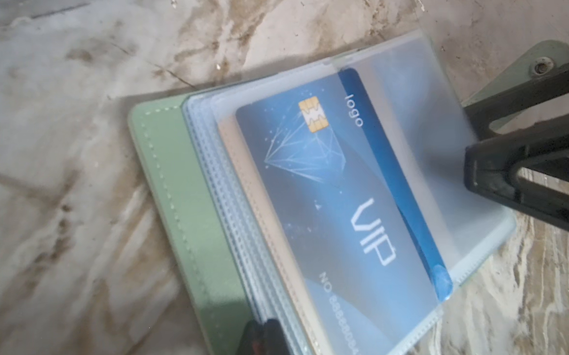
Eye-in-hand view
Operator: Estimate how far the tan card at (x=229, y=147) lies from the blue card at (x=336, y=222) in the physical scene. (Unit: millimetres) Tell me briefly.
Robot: Roughly 42 millimetres.
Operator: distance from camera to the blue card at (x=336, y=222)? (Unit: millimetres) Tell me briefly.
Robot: About 110 millimetres.
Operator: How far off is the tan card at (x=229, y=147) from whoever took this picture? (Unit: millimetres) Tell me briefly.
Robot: Somewhere near 99 millimetres.
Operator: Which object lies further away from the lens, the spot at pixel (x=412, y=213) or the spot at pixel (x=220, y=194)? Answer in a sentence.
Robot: The spot at pixel (x=412, y=213) is farther.
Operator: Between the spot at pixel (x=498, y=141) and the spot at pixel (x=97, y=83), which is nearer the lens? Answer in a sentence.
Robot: The spot at pixel (x=97, y=83) is nearer.
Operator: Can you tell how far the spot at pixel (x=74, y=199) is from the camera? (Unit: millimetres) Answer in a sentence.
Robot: I'd say 86 millimetres.
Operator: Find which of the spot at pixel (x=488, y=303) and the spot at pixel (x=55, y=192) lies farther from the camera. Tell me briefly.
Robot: Probably the spot at pixel (x=488, y=303).
